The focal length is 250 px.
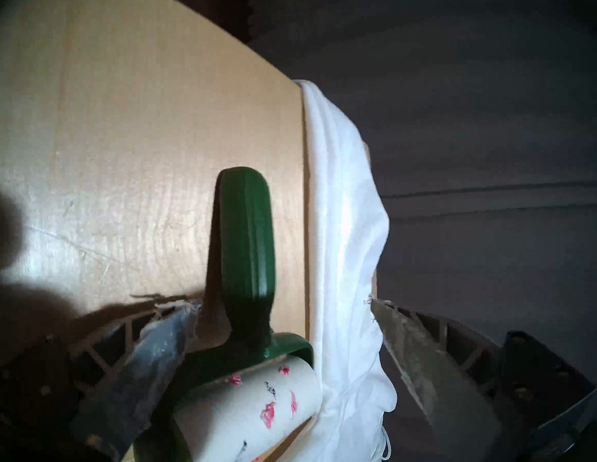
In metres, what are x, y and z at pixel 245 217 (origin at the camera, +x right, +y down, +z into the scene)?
(-0.028, -0.007, 0.131)

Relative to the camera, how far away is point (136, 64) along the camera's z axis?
4.03 inches

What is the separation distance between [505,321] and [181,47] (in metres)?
1.12

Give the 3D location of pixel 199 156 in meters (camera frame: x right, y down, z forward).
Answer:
(-0.055, -0.042, 0.136)

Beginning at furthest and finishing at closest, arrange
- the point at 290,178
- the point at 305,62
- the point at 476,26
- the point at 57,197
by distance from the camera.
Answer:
the point at 305,62
the point at 476,26
the point at 290,178
the point at 57,197

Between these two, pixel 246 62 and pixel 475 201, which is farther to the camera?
pixel 475 201

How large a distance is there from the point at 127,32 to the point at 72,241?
0.10 m

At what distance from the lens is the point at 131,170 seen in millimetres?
104

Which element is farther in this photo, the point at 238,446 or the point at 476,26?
the point at 476,26

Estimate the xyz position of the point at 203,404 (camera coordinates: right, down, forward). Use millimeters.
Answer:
(-39, 71, 93)

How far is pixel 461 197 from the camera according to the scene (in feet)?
2.73

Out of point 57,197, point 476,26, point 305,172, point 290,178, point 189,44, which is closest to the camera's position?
point 57,197

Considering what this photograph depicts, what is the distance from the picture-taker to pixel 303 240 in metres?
0.23

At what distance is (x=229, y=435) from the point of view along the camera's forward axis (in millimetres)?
90

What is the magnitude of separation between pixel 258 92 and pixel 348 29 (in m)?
1.13

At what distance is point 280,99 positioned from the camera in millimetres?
205

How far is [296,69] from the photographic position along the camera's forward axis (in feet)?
3.60

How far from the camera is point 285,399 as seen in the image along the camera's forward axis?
4.84 inches

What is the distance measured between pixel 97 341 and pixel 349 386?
0.944 ft

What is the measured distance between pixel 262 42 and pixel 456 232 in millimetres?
1258

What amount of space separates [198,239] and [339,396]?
0.749ft

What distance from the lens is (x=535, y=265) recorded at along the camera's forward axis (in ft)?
2.40
